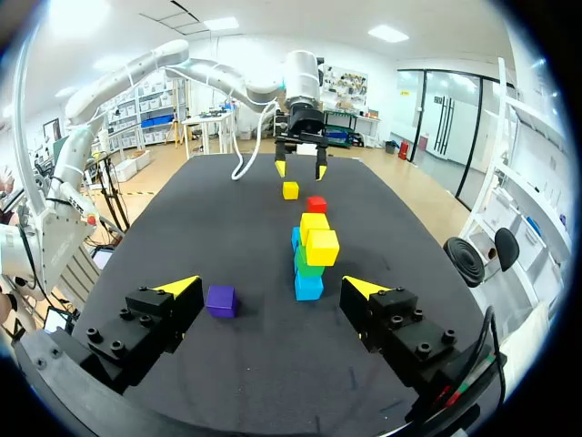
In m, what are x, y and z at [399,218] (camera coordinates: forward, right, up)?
(0.399, 0.293, -0.015)

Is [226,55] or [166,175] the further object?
[226,55]

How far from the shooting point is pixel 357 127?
13.475 ft

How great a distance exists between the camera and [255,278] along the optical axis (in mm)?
259

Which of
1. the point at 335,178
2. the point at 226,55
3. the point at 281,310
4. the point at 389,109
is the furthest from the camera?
the point at 389,109

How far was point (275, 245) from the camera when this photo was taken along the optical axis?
316mm

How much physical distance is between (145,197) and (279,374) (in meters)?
2.336

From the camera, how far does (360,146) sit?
407.7 centimetres

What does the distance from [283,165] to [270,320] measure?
33.1cm

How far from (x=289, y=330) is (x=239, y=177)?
1.374 feet

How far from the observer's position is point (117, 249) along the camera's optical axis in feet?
0.871

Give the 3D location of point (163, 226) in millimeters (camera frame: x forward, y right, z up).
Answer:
(336, -230, -29)

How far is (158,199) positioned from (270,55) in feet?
14.064

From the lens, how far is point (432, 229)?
159.5 cm

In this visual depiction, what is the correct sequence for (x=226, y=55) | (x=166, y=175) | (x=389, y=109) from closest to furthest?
(x=166, y=175)
(x=226, y=55)
(x=389, y=109)

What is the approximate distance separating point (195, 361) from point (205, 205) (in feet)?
1.054

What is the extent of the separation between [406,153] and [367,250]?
15.425ft

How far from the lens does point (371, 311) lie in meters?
0.064

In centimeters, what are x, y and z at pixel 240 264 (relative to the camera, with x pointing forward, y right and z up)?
(27.8, -5.7, -7.9)

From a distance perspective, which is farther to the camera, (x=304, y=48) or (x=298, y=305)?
(x=304, y=48)

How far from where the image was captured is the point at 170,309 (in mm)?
66

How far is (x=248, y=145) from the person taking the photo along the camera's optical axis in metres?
3.540
